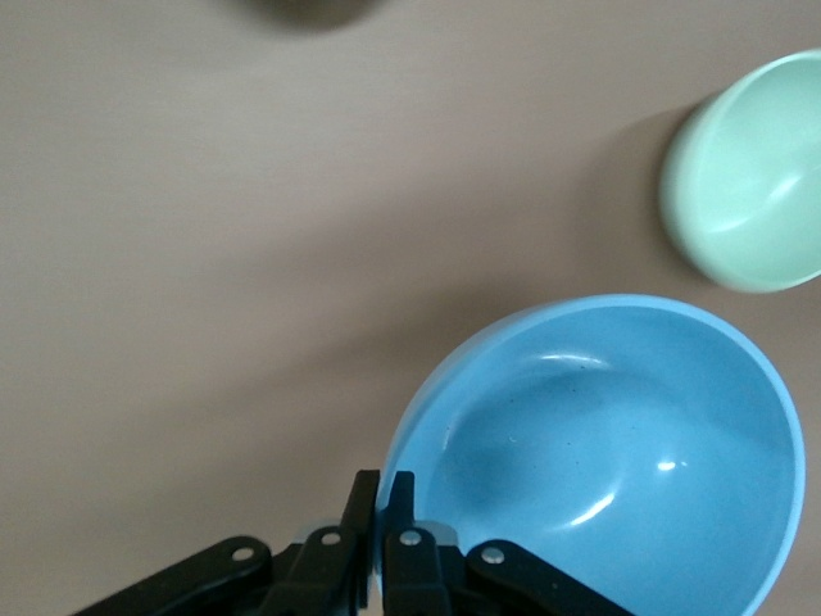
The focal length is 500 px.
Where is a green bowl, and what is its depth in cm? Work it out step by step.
Position in the image: (742, 166)
Opposite edges: (740, 80), (740, 289)
Span in pixels = 289 - 80 = 209 px
Actual span ≈ 12.3 cm
Depth = focal length × actual span / span in pixels = 500 × 12.3 / 209 = 29.4 cm
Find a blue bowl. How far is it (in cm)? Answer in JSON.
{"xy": [613, 435], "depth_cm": 17.7}
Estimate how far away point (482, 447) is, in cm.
17.6
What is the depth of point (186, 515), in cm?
36.0
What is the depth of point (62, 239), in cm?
29.7
